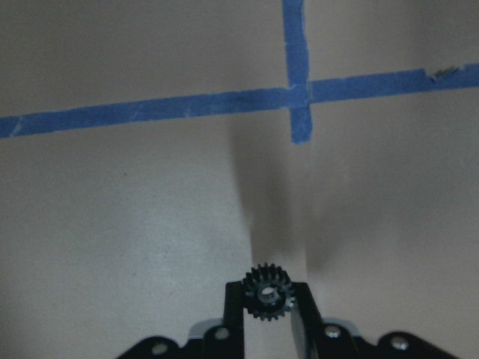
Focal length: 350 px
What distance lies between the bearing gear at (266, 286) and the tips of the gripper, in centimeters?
1.8 centimeters from the fingertips.

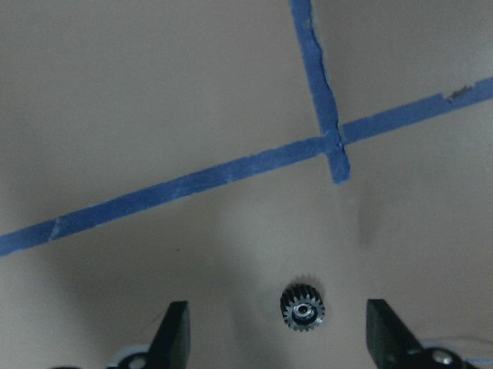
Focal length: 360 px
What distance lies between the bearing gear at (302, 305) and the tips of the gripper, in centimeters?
3.0 centimeters from the fingertips.

